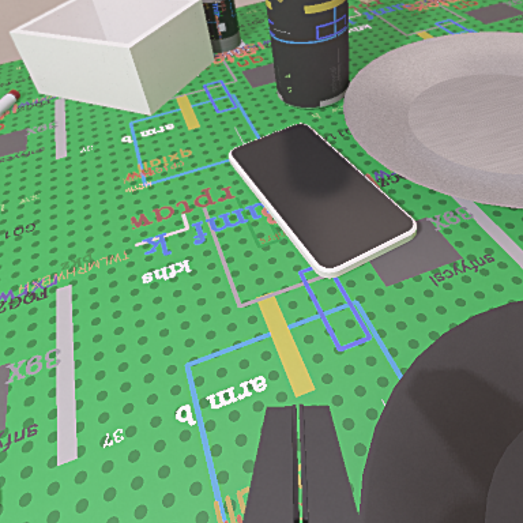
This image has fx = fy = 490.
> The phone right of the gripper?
yes
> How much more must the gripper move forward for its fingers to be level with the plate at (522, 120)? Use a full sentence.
For the fingertips to be even with the plate at (522, 120), the arm must advance 26.9 centimetres.
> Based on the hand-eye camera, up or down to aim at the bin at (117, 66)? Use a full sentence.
To line up on the bin, the camera view shows the gripper should go up.
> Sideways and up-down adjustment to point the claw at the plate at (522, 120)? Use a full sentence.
Pointing the fingers straight at the plate at (522, 120) calls for a shift of 17.8 centimetres right and 4.1 centimetres up.
